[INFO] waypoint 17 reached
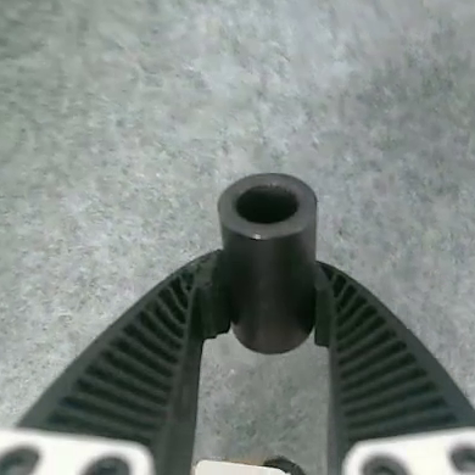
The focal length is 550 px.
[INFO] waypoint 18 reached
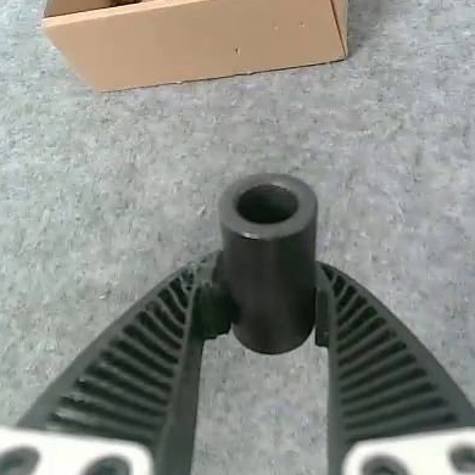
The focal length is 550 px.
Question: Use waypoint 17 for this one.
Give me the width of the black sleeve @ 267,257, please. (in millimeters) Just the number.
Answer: 20

